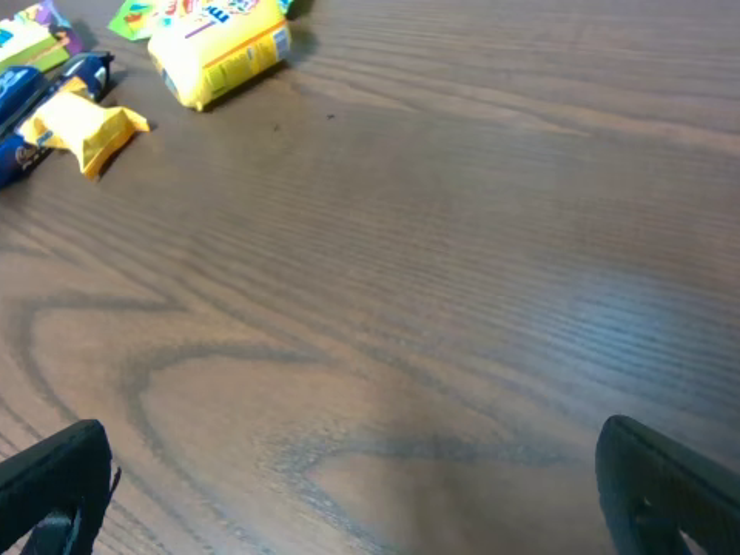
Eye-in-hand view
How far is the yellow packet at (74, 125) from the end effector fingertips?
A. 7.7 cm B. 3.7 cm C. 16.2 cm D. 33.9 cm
D
